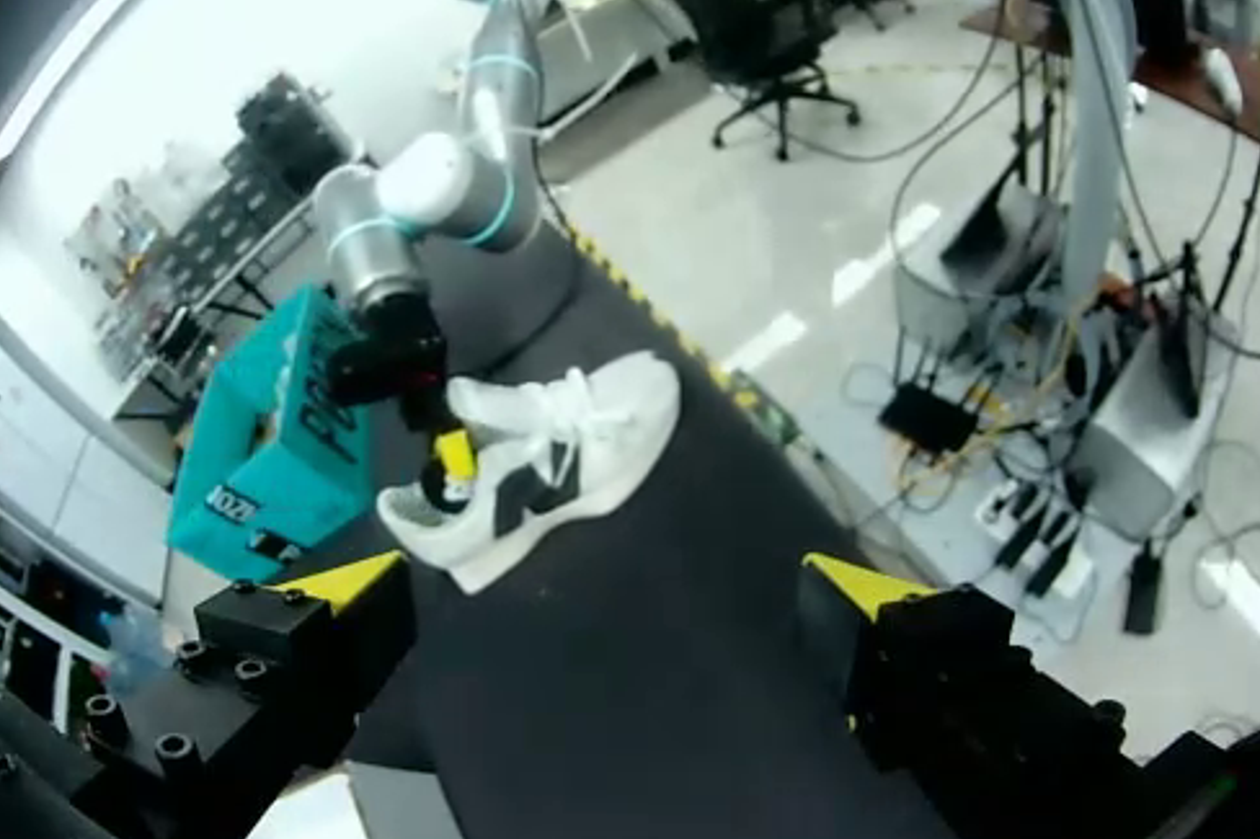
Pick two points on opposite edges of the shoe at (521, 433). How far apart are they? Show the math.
Actual size: about 13.4 cm
Endpoints: (493, 386), (572, 519)
Size in pixels = sqrt((572 - 493)^2 + (519 - 386)^2) = 155 px
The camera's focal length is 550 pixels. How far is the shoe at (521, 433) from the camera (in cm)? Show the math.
Depth = focal length * actual size / size in pixels = 550 * 13.4 / 155 = 47.5 cm
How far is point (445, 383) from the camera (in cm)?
47.1
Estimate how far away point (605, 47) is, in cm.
318.9
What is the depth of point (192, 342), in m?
2.277
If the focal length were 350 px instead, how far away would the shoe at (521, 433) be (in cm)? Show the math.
Depth = focal length * actual size / size in pixels = 350 * 13.4 / 155 = 30.3 cm
